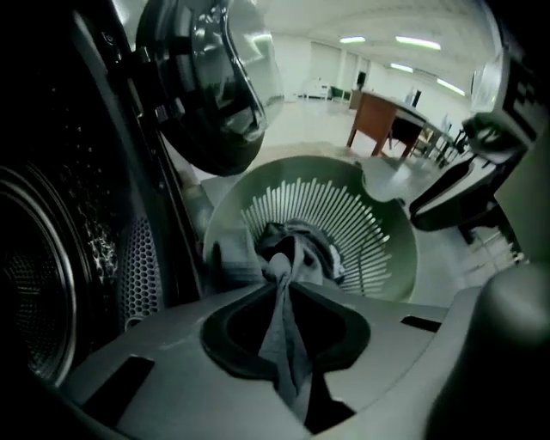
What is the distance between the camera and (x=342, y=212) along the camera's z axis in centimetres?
34.6

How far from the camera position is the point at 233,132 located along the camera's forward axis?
0.597 feet

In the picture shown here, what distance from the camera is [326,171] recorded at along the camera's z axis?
28.7 cm

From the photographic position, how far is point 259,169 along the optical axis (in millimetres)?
234

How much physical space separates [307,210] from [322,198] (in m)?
0.068

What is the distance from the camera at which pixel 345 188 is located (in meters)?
0.298

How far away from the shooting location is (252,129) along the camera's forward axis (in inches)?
8.10

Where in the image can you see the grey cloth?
[283,293]

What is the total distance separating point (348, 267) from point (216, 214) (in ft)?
1.245

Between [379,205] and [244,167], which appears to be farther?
[244,167]

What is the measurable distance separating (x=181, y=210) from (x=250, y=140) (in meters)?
0.191

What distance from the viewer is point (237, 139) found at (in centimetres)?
20.3

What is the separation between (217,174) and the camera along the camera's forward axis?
236mm

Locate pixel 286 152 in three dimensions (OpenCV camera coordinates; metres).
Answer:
(0.072, -0.595, 1.072)

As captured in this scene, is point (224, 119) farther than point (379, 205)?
No

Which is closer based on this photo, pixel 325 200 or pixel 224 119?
pixel 224 119

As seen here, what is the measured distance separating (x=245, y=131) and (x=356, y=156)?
1.136 m

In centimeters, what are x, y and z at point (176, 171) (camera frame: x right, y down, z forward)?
(-15.2, -7.2, 15.9)
